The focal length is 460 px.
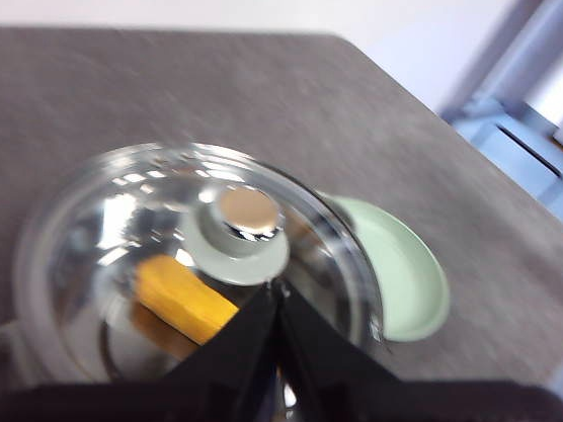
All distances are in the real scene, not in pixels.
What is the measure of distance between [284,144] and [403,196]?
0.196 metres

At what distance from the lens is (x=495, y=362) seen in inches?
20.99

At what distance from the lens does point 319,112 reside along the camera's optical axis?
780 mm

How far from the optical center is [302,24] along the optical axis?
0.987 meters

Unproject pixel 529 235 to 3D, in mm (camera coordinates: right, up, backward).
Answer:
(397, -39, -747)

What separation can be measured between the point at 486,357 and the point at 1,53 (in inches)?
28.16

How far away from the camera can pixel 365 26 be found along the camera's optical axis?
3.609 ft

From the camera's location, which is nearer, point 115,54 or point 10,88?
point 10,88

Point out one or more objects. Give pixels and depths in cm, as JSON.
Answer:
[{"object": "corn", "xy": [183, 297], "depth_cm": 30.7}, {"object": "knob", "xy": [241, 223], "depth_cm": 26.0}]

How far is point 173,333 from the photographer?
333 mm

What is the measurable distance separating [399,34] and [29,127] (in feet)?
3.176

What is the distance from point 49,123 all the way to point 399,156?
524 millimetres

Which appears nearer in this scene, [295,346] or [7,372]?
[295,346]

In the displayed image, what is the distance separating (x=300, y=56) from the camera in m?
0.904

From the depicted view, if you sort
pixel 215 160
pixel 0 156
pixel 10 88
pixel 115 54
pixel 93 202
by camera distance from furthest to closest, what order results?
pixel 115 54 > pixel 10 88 > pixel 0 156 > pixel 215 160 > pixel 93 202

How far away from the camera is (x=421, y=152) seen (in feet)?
2.652

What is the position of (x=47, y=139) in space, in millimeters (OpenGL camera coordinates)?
(-268, 82, -524)

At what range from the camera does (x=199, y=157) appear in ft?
1.248
